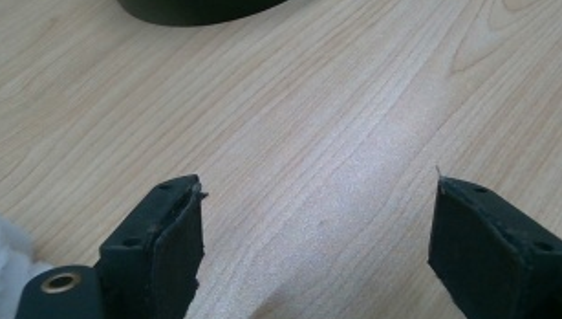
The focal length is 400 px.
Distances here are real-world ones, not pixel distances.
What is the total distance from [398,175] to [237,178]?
0.194ft

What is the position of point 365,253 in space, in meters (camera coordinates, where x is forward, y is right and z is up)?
(0.125, 0.027, -0.030)

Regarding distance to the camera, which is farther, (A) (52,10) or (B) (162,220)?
(A) (52,10)

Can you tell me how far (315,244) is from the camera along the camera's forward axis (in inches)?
5.11

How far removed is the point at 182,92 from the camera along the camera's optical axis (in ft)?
0.61

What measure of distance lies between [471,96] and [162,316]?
137mm

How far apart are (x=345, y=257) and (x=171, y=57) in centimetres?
13.8

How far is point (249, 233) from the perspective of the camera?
0.448 feet

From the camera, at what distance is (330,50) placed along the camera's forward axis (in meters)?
0.19

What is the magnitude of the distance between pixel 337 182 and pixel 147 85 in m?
0.11

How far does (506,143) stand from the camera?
0.14 m

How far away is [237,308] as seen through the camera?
12.1cm

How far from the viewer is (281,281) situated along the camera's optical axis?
0.12 m

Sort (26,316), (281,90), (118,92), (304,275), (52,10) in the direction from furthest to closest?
(52,10)
(118,92)
(281,90)
(304,275)
(26,316)

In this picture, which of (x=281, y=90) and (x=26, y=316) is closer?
(x=26, y=316)

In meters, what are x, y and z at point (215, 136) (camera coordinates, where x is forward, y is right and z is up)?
(0.167, -0.027, 0.009)

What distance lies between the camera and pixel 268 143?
0.16m

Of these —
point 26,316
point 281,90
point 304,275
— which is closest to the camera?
point 26,316

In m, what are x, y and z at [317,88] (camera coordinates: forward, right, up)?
(0.172, 0.016, 0.030)

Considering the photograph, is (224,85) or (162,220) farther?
(224,85)

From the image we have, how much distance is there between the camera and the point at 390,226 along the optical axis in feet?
0.42

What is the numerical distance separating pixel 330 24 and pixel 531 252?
0.510 ft

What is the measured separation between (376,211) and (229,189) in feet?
0.18
